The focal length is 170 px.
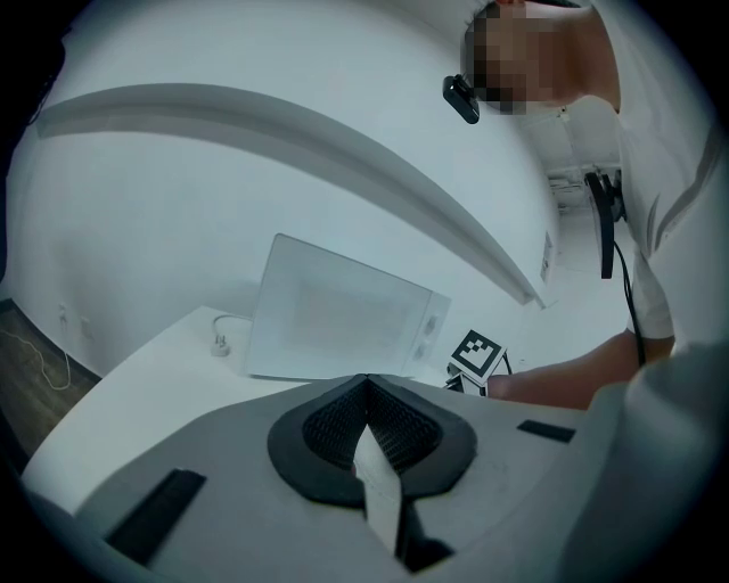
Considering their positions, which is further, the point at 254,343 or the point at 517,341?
the point at 517,341

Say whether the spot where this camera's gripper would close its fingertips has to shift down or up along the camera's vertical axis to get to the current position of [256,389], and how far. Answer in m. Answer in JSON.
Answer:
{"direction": "down", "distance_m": 0.121}

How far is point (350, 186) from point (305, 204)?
21.2 centimetres

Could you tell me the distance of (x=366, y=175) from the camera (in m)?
0.699

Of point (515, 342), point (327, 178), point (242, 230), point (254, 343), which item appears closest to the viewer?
point (254, 343)

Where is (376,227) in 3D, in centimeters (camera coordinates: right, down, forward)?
(4.6, -29.0, 76.3)

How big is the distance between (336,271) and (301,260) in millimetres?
62

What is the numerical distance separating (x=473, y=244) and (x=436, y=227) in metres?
0.375

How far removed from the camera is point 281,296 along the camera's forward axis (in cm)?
25.2

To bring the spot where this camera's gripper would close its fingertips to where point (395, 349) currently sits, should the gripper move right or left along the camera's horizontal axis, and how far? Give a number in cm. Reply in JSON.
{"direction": "right", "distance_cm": 6.2}

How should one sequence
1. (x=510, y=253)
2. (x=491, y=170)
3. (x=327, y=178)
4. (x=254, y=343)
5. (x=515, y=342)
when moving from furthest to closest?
(x=515, y=342)
(x=510, y=253)
(x=491, y=170)
(x=327, y=178)
(x=254, y=343)

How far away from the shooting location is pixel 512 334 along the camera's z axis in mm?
1616

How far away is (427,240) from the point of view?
2.933 feet

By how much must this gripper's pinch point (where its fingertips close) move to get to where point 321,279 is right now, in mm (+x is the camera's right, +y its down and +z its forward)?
(-82, -71, 168)

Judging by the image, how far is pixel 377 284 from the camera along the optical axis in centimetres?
33.2

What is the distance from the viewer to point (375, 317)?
0.346 metres

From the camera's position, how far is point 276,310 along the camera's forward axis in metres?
0.252

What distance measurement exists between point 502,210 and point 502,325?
1.146 meters

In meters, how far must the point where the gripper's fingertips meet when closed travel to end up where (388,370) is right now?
0.332

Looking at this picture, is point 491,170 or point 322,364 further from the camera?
point 491,170

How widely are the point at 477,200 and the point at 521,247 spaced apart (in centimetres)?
72.8

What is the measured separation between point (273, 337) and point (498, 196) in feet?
4.503

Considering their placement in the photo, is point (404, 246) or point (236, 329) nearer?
point (236, 329)

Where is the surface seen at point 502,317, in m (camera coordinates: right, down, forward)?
(1.349, 0.270, 1.426)

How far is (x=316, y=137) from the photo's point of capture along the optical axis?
560 mm

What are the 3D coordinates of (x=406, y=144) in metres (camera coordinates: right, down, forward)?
(0.162, -0.599, 0.569)

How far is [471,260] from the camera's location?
1.075m
